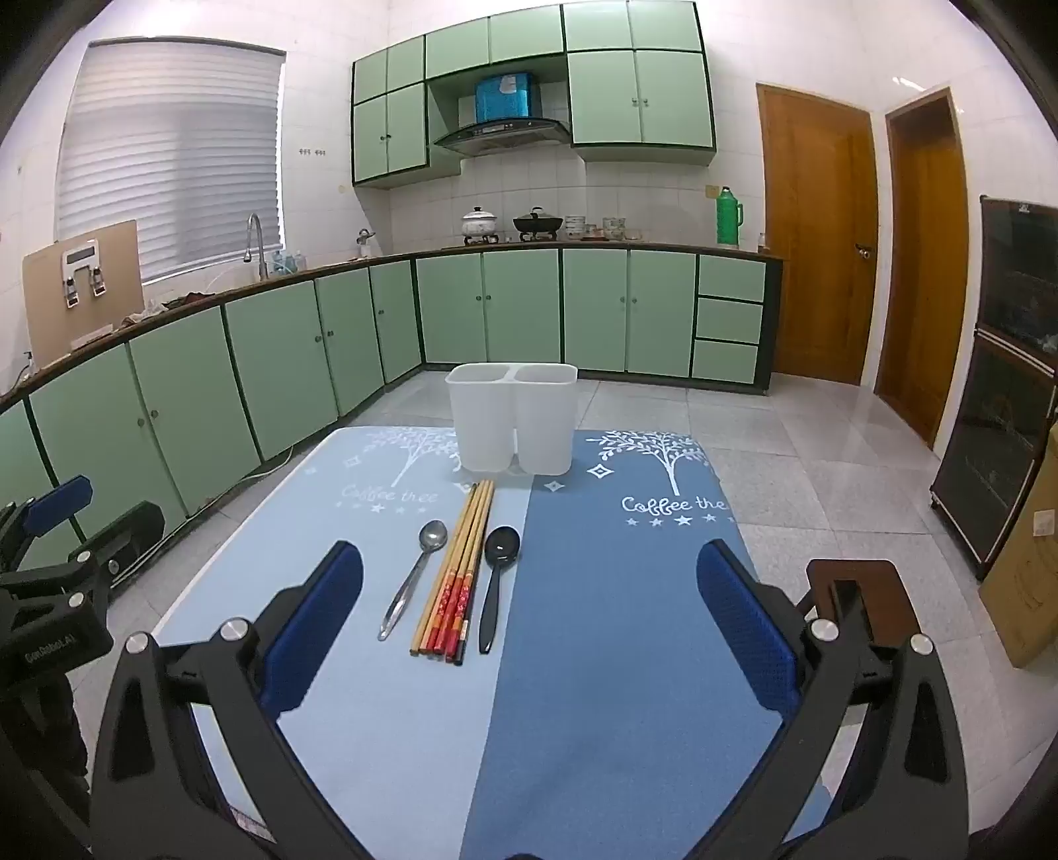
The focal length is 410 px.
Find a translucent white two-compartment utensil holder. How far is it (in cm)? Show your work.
Location: (504, 407)
Edges: (453, 417), (575, 419)
Size in pixels = √((575 − 453)² + (419 − 417)²) = 122 px
Actual size ≈ 14.6 cm
Distance = focal length × actual size / size in pixels = 410 × 14.6 / 122 = 49.1 cm
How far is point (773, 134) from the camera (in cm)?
170.9
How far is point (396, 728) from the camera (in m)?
0.21
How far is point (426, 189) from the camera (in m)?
2.58
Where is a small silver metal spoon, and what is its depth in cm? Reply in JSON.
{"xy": [435, 536], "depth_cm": 39.5}
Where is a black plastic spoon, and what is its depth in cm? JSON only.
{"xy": [501, 544], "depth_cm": 37.5}
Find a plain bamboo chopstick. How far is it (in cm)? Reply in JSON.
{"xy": [428, 610], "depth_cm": 31.0}
